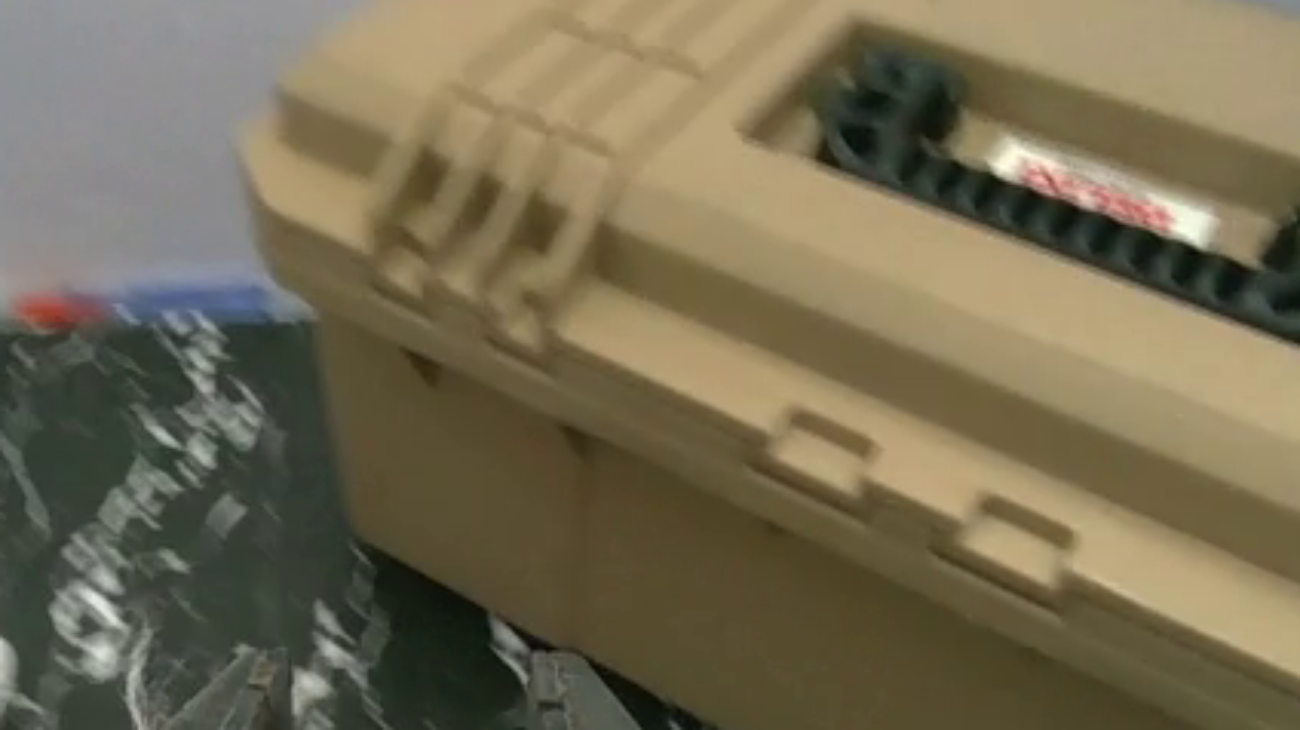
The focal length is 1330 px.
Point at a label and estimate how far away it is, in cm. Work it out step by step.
Pixel: (1071, 176)
Edges: (995, 150), (1215, 229)
Span in the image = √((1215 - 995)² + (229 - 150)²) = 234 px
True span ≈ 6.0 cm
Depth = focal length · true span / span in the image = 1330 · 6.0 / 234 = 34.1 cm
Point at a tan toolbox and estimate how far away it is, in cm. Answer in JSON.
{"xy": [1062, 372], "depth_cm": 29.3}
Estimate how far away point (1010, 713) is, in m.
0.366
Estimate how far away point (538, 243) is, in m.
0.353
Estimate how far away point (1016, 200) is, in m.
0.329
